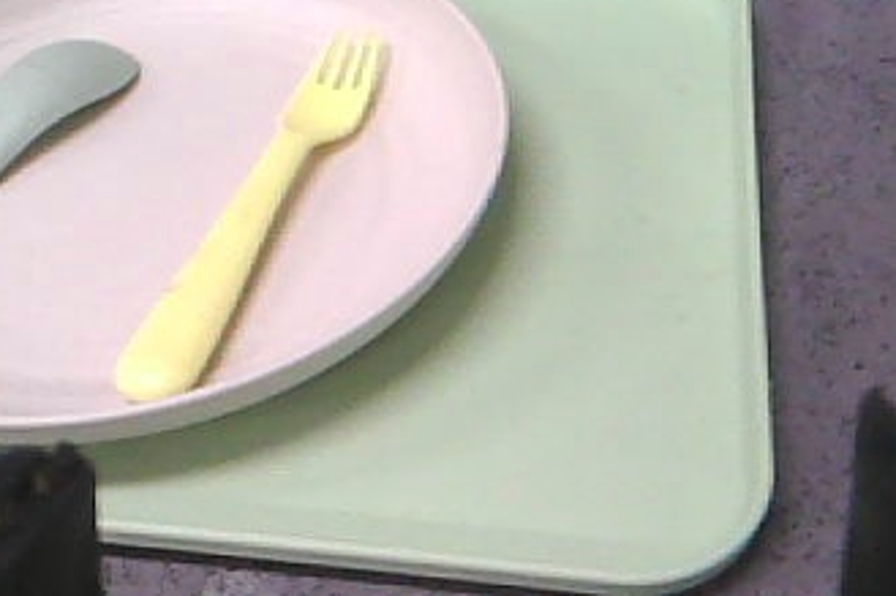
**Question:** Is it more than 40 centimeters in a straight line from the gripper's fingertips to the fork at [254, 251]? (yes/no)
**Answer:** No

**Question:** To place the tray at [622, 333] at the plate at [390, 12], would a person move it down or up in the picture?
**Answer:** Up

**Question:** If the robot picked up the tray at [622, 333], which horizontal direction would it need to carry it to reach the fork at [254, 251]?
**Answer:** Left

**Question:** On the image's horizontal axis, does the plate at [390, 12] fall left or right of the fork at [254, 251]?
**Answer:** Right

